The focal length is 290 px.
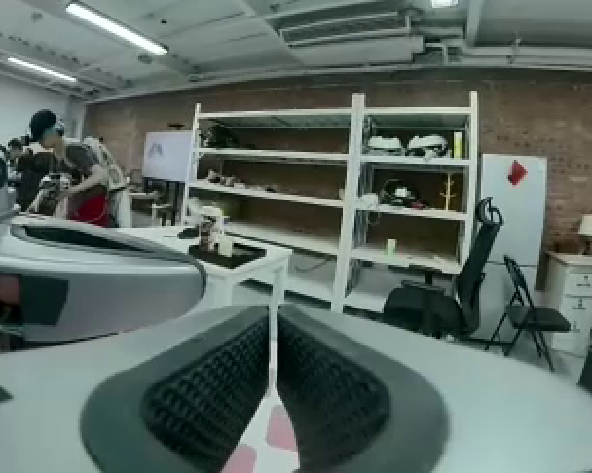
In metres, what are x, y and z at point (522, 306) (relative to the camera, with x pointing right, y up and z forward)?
(1.670, -0.595, 1.958)

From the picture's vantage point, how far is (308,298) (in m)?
2.994

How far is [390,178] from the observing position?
293.7 cm

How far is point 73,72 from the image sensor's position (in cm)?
380.0

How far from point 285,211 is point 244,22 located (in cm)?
217.2

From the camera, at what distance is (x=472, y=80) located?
251.6 centimetres

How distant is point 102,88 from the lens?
4.797 m

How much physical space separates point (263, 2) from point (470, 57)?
212.0 cm

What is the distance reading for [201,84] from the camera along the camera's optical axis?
3867 millimetres

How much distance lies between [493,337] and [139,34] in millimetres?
4361

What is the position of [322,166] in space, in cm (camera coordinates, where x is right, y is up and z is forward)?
(30.6, 78.6, 326.5)

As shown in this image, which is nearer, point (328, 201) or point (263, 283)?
point (328, 201)

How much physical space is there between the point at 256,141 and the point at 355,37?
177.7 centimetres

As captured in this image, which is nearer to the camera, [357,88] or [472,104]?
[472,104]

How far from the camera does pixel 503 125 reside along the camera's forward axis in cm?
246.4

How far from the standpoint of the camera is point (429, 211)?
7.536 ft

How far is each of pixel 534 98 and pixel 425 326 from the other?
2510mm

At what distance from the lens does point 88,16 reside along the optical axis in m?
1.884

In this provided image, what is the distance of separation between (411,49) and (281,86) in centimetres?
169.7

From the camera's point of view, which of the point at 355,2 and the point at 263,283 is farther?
the point at 263,283

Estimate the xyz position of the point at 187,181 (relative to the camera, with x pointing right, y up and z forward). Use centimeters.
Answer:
(-129.4, 62.0, 332.9)

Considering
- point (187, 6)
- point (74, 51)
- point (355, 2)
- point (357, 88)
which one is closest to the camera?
point (355, 2)

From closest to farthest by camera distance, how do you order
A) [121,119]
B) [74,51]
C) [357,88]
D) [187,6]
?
[187,6], [357,88], [74,51], [121,119]
